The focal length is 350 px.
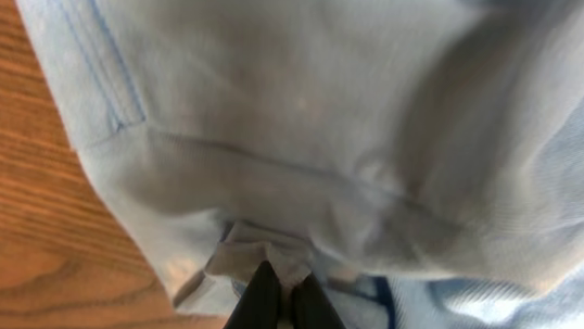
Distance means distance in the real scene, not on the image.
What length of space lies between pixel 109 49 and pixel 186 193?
0.049 metres

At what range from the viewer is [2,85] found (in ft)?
0.341

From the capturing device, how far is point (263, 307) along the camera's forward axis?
0.069m

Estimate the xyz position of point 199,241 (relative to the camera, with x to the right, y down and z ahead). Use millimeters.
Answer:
(-32, 26, 122)

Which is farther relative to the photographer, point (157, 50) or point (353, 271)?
point (353, 271)

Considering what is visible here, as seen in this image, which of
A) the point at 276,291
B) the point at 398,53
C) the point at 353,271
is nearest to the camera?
the point at 276,291

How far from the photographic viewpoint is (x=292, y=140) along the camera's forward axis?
10.9 cm

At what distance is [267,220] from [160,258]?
0.134 feet

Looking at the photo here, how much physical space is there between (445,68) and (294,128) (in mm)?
46

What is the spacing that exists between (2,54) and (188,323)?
107 mm

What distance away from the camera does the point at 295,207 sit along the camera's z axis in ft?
0.383

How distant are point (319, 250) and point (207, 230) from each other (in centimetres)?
3.9

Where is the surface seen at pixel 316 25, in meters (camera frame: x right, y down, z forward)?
(0.007, -0.038, 0.096)

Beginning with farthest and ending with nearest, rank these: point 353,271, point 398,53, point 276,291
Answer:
point 353,271
point 398,53
point 276,291

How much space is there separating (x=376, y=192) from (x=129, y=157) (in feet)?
0.260

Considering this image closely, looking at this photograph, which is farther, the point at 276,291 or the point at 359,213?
the point at 359,213

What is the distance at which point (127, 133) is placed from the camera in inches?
4.26

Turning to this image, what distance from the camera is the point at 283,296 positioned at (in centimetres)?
8.3

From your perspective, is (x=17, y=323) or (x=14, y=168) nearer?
(x=14, y=168)

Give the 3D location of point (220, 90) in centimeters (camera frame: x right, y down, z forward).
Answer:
(-2.1, -2.2, 10.4)

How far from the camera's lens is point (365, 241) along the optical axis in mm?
118

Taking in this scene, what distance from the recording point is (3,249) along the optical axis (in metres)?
0.123

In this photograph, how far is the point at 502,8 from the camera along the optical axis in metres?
0.090
